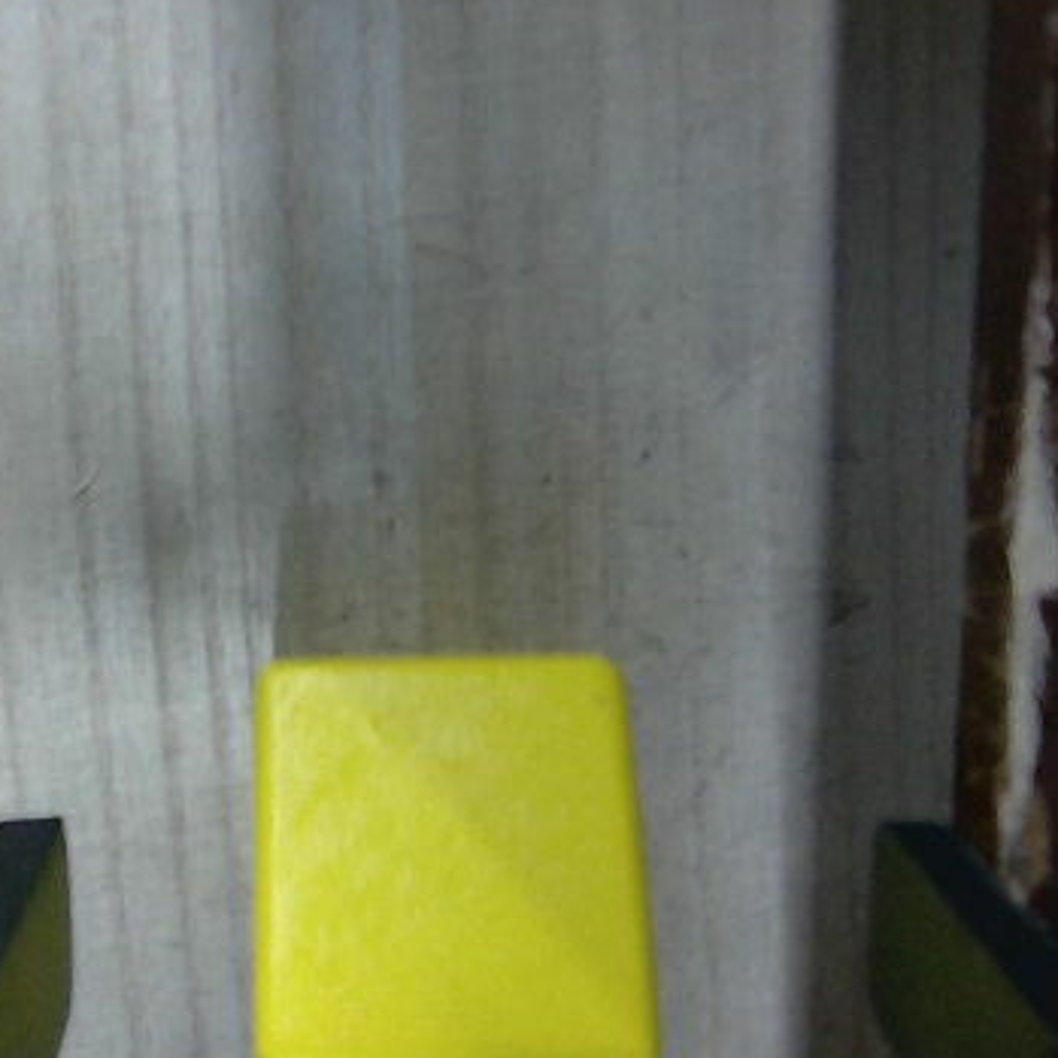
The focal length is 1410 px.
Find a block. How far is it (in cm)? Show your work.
Pixel: (450, 810)
Endpoints: (256, 870), (644, 870)
Apparent span = 644 - 256 = 388 px
Actual span ≈ 4.3 cm
Distance = focal length × actual span / apparent span = 1410 × 4.3 / 388 = 15.6 cm
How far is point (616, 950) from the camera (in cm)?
15.4
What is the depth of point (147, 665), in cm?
22.4
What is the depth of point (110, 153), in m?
0.217
